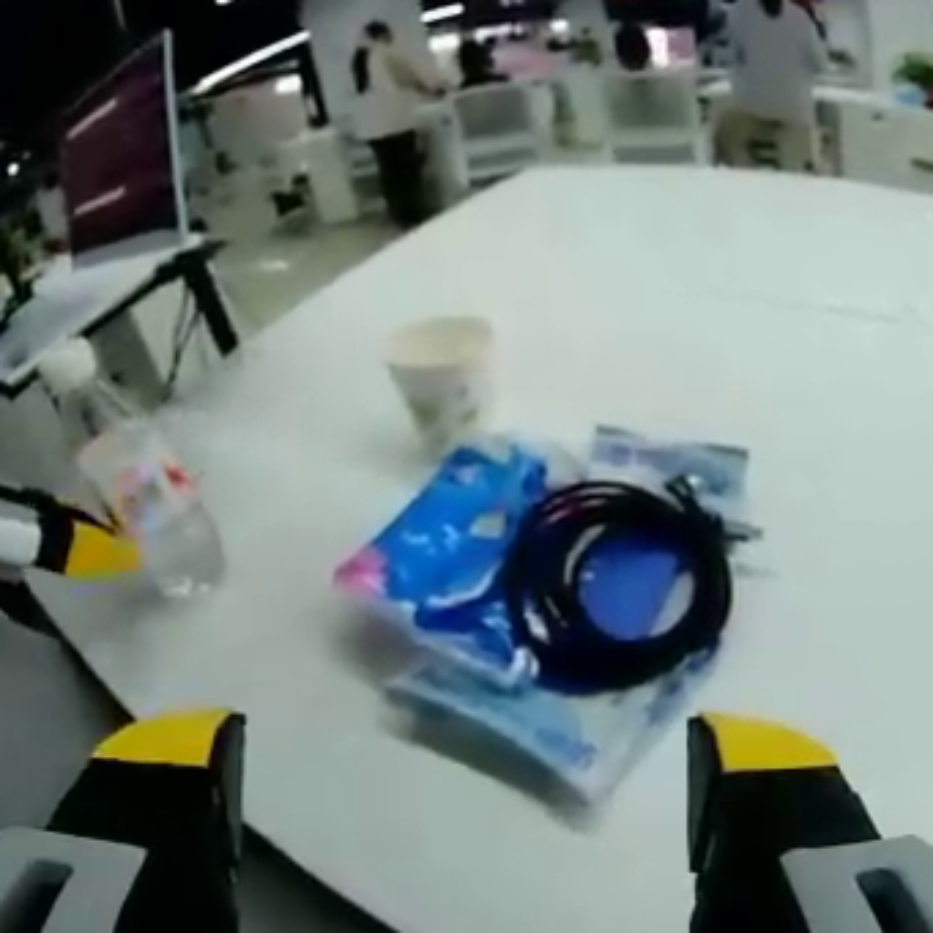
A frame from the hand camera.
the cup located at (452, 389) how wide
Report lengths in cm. 5.9
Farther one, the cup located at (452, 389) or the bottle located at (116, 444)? cup
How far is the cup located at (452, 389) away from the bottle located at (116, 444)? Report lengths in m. 0.206
